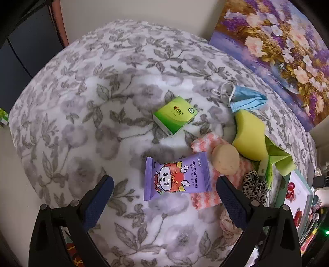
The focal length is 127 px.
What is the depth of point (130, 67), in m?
0.256
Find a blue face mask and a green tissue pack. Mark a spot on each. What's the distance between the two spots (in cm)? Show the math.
Blue face mask: at (246, 100), depth ≈ 20.3 cm
Green tissue pack: at (176, 114), depth ≈ 20.0 cm
Difference in the image plane ≈ 15.2 cm
Depth difference = 20.3 − 20.0 = 0.3 cm
Straight-line distance = √(difference in the image plane² + depth difference²) = √(15.2² + 0.3²) = 15.2 cm
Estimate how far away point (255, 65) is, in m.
0.296
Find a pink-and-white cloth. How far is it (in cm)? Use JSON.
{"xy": [203, 197], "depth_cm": 17.4}
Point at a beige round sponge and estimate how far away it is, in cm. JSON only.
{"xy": [225, 161], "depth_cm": 16.4}
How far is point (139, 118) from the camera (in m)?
0.217
